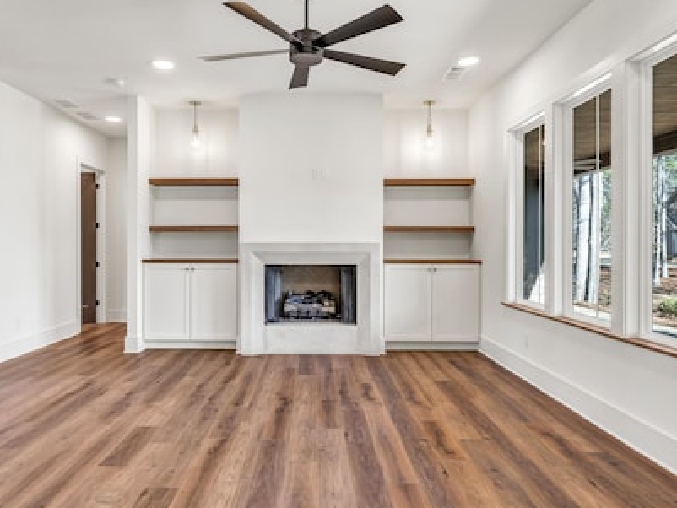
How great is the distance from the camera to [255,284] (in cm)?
535

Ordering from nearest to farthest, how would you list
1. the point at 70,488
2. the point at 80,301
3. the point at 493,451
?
1. the point at 70,488
2. the point at 493,451
3. the point at 80,301

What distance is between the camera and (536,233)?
15.1 feet

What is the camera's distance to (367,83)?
5.08 meters

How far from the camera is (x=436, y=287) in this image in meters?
5.60

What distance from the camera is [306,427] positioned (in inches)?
123

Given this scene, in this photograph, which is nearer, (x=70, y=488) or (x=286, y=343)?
(x=70, y=488)

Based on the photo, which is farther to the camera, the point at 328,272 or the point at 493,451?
the point at 328,272

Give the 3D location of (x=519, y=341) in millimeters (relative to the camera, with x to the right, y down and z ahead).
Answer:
(1576, 773, 4586)

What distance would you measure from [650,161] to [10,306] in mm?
5492

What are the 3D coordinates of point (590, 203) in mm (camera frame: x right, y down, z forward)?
(1727, -348, 3639)

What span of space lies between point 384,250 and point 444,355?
1.38m

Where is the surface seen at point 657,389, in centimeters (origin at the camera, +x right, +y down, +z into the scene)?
(165, 70, 275)

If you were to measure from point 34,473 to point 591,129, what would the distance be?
13.0ft

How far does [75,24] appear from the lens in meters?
3.59

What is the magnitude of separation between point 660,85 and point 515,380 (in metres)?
2.45

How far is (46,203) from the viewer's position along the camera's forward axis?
5609 millimetres

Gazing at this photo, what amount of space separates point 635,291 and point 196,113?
4.80 metres

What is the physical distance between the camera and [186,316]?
5.53 meters

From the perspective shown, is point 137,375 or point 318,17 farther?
point 137,375

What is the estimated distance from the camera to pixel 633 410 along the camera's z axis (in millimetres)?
2924

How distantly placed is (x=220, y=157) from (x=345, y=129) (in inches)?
62.3

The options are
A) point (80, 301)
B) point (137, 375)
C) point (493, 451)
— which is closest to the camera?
point (493, 451)
